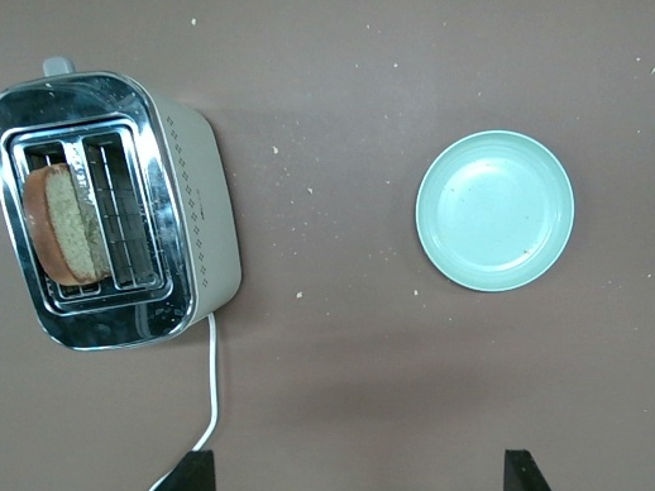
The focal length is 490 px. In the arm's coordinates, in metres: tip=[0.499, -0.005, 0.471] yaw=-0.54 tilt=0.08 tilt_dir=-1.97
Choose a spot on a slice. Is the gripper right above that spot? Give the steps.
Slice: pixel (63, 225)
Where the gripper would land: (379, 260)
Gap right in the picture ≈ -0.258 m
Gap up in the picture ≈ 0.067 m
Picture right, in the arm's axes = (cos(yaw), sin(yaw)) = (cos(-0.54), sin(-0.54)) = (0.858, -0.514)
Picture up, in the arm's axes = (-sin(yaw), cos(yaw)) = (0.514, 0.858)
Move = gap right · picture right + gap up · picture up = -0.258 · (0.858, -0.514) + 0.067 · (0.514, 0.858) = (-0.187, 0.190) m
Target = tip + move = (0.499, -0.005) + (-0.187, 0.190) = (0.312, 0.185) m
Length of the move = √((-0.187)² + 0.190²) = 0.267 m
Lined up (within 0.02 m)? 0.267 ≥ 0.02, so no
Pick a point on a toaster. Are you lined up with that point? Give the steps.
Toaster: pixel (139, 152)
Where the gripper would land: (379, 260)
Gap right in the picture ≈ -0.206 m
Gap up in the picture ≈ 0.127 m
Picture right, in the arm's axes = (cos(yaw), sin(yaw)) = (cos(-0.54), sin(-0.54)) = (0.858, -0.514)
Picture up, in the arm's axes = (-sin(yaw), cos(yaw)) = (0.514, 0.858)
Move = gap right · picture right + gap up · picture up = -0.206 · (0.858, -0.514) + 0.127 · (0.514, 0.858) = (-0.111, 0.215) m
Target = tip + move = (0.499, -0.005) + (-0.111, 0.215) = (0.388, 0.210) m
Length of the move = √((-0.111)² + 0.215²) = 0.242 m
Lined up (within 0.02 m)? 0.242 ≥ 0.02, so no
